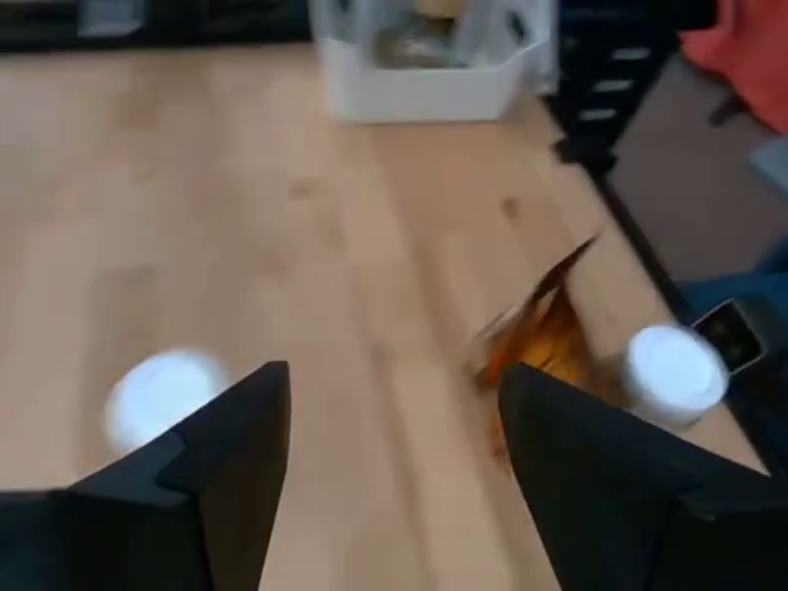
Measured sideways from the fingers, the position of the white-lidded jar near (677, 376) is one hundred forty-two millimetres right.
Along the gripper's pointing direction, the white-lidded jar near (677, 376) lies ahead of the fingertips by one hundred nineteen millimetres.
